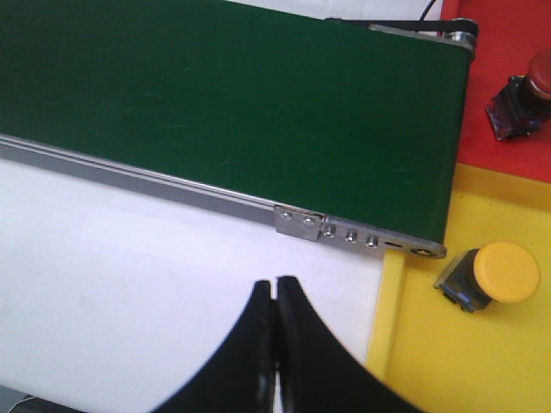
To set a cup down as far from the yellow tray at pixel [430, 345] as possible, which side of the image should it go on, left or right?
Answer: left
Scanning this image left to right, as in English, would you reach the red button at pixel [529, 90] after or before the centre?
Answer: after
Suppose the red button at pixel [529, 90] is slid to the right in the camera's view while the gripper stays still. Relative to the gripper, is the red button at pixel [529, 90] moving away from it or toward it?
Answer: away from it
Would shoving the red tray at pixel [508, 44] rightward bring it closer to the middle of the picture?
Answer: no
